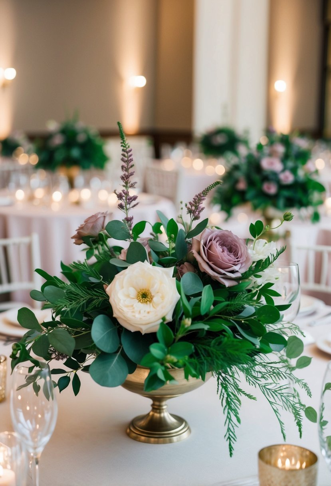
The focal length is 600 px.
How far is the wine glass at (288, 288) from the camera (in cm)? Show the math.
Edges: (285, 263), (289, 322)
Physical span ≈ 12.9 cm
Apparent span = √((289 − 285)² + (322 − 263)²) = 59 px
Distance = focal length × physical span ÷ apparent span = 600 × 12.9 ÷ 59 = 131.2 cm
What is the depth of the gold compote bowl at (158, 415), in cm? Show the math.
Edges: (125, 380), (208, 380)
Physical span ≈ 16.1 cm
Apparent span = 208 − 125 = 83 px
Distance = focal length × physical span ÷ apparent span = 600 × 16.1 ÷ 83 = 116.4 cm
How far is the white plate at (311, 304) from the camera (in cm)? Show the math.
Edges: (299, 305), (322, 305)
Physical span ≈ 7.4 cm
Apparent span = 322 − 299 = 23 px
Distance = focal length × physical span ÷ apparent span = 600 × 7.4 ÷ 23 = 193.0 cm
